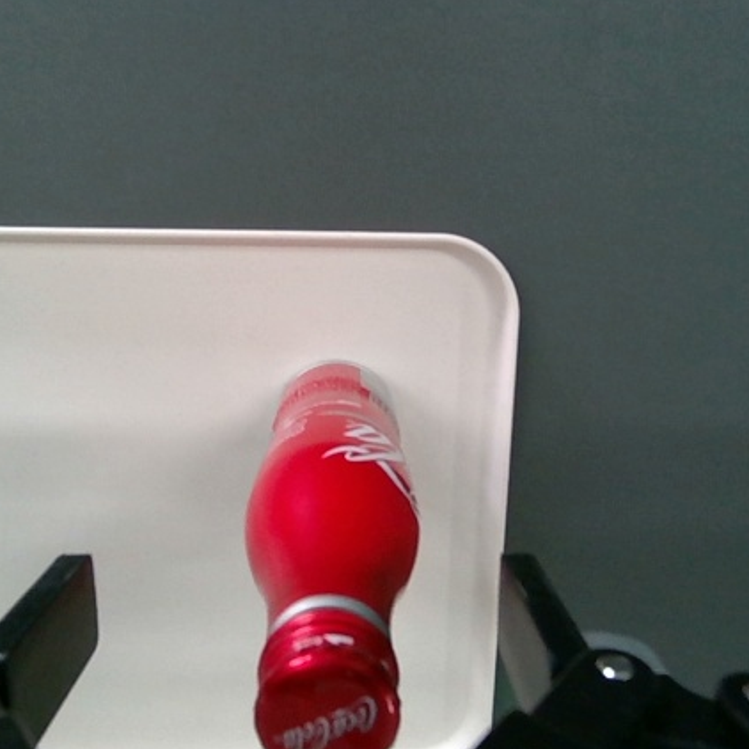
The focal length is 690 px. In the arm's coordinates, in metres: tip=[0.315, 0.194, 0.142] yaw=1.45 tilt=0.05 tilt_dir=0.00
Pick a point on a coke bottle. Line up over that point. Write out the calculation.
Coke bottle: at (329, 545)
Where the gripper would land: (289, 566)
Offset right in the image ~ 0.009 m
Offset up in the image ~ 0.002 m
Image right, in the arm's axes = (cos(yaw), sin(yaw)) = (cos(1.45), sin(1.45)) = (0.121, 0.993)
Image up, in the arm's axes = (-sin(yaw), cos(yaw)) = (-0.993, 0.121)
Move = offset right * image right + offset up * image up = 0.009 * (0.121, 0.993) + 0.002 * (-0.993, 0.121) = (-0.001, 0.009) m
Target = tip + move = (0.315, 0.194) + (-0.001, 0.009) = (0.314, 0.203) m
Length of the move = sqrt((-0.001)**2 + 0.009**2) = 0.009 m
Lined up before the move (within 0.02 m)? 0.009 < 0.02, so yes
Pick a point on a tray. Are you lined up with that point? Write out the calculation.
Tray: at (25, 419)
Where the gripper would land: (289, 566)
Offset right in the image ~ -0.129 m
Offset up in the image ~ -0.012 m (measured parallel to the ground, though from here the point appears above the landing spot)
Image right, in the arm's axes = (cos(yaw), sin(yaw)) = (cos(1.45), sin(1.45)) = (0.121, 0.993)
Image up, in the arm's axes = (-sin(yaw), cos(yaw)) = (-0.993, 0.121)
Move = offset right * image right + offset up * image up = -0.129 * (0.121, 0.993) + (-0.012) * (-0.993, 0.121) = (-0.004, -0.130) m
Target = tip + move = (0.315, 0.194) + (-0.004, -0.130) = (0.311, 0.064) m
Length of the move = sqrt((-0.004)**2 + (-0.130)**2) = 0.130 m
Lined up (within 0.02 m)? 0.130 >= 0.02, so no
